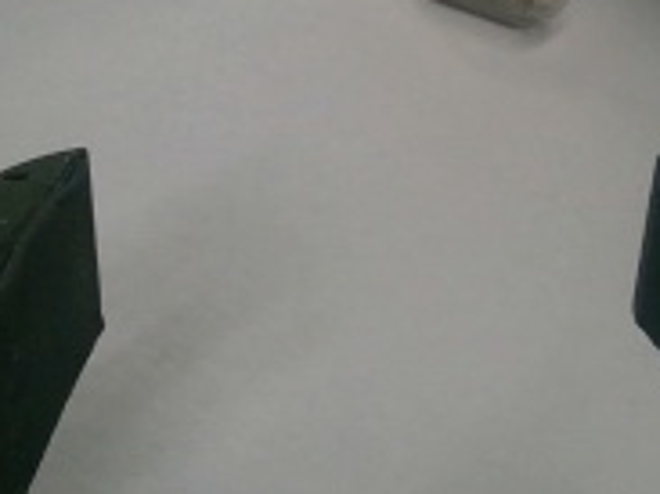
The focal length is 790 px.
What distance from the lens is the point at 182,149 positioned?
16.8 centimetres

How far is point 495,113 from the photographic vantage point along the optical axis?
8.74 inches

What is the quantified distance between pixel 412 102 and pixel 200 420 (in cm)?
10.6

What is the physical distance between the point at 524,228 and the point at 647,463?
6.2cm

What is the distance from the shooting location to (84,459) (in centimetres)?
13.1

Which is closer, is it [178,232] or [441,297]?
[178,232]

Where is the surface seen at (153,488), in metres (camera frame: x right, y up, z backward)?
(-0.030, -0.041, -0.134)

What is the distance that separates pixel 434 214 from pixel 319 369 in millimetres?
55

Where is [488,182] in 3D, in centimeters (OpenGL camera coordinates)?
(4.1, 1.7, -20.7)

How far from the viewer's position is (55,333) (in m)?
0.082

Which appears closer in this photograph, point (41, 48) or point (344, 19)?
point (41, 48)

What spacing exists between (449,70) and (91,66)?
0.336 ft

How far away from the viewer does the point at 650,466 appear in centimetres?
18.9

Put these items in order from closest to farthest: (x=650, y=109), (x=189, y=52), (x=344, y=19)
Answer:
(x=189, y=52) → (x=344, y=19) → (x=650, y=109)

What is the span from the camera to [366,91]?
0.203 m

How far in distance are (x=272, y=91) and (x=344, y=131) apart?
2.0cm

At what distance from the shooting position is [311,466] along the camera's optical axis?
0.150 m

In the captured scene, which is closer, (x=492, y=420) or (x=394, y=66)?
(x=492, y=420)

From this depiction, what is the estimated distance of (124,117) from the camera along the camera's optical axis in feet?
0.542

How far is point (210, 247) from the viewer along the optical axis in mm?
160

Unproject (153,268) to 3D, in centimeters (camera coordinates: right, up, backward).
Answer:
(-3.5, -0.4, -15.2)

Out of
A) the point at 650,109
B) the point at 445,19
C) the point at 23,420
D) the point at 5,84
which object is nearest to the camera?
the point at 23,420
